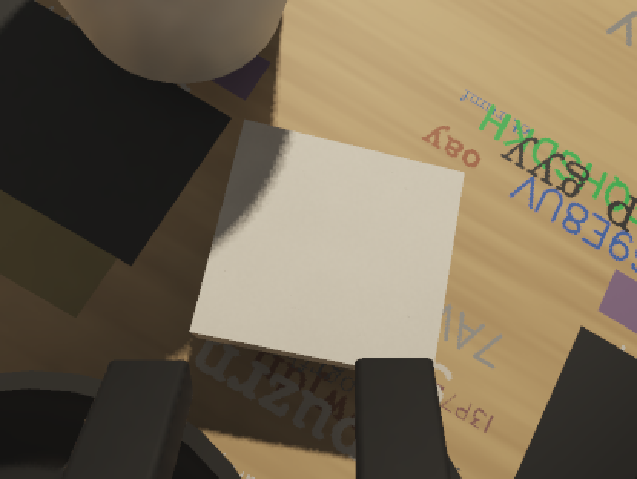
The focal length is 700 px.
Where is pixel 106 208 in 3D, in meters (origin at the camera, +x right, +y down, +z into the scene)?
(-0.047, -0.007, 0.157)

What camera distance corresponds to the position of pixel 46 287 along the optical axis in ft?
0.501

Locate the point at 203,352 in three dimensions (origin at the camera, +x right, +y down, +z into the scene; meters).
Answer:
(-0.025, 0.024, 0.154)

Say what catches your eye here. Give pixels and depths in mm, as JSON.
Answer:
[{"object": "block", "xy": [329, 251], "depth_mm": 133}]

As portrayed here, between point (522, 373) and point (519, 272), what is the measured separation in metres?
0.024

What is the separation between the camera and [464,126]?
0.558 feet

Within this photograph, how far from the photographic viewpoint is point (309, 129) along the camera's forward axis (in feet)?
0.543

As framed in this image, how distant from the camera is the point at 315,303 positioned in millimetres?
131

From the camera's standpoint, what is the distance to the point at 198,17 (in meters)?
0.125

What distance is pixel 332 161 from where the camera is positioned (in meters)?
0.136

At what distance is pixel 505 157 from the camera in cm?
17.0

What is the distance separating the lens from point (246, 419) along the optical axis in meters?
0.152
